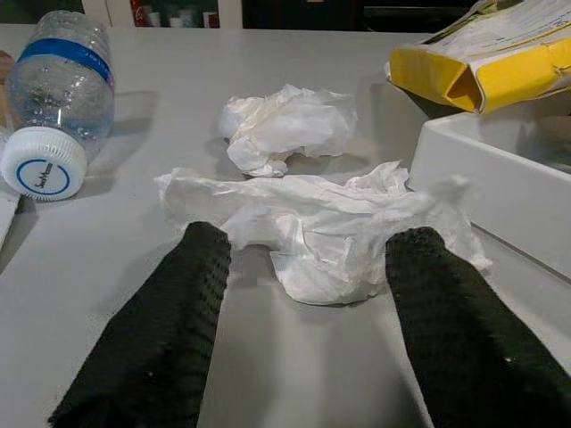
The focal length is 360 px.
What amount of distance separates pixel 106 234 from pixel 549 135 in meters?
0.22

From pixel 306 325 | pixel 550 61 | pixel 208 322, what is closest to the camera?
pixel 208 322

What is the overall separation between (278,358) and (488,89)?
14.0 centimetres

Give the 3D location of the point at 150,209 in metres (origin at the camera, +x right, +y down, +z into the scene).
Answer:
(-0.057, 0.000, 0.150)

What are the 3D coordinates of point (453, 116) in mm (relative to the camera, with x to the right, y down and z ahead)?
(76, -42, 158)

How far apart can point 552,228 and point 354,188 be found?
2.65 inches

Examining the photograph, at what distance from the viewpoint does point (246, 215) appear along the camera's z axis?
0.12m

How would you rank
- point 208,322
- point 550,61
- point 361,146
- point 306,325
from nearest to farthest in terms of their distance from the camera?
1. point 208,322
2. point 306,325
3. point 550,61
4. point 361,146

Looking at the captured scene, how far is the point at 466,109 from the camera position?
0.547 ft

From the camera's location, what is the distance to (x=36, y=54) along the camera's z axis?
0.18m

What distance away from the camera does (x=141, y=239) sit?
0.437 feet

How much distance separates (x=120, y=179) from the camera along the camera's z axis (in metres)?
0.17

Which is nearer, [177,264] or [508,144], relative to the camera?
[177,264]

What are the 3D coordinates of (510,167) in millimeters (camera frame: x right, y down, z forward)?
(76, -14, 119)

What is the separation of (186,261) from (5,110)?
15.7 centimetres

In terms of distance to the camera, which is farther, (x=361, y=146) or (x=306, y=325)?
(x=361, y=146)

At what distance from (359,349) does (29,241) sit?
0.13 metres

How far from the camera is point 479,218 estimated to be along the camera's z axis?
0.436ft

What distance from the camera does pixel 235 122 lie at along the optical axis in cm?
18.5

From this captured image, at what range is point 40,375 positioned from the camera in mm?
90

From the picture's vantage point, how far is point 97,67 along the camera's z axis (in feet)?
0.66

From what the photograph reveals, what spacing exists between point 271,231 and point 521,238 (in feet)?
0.29
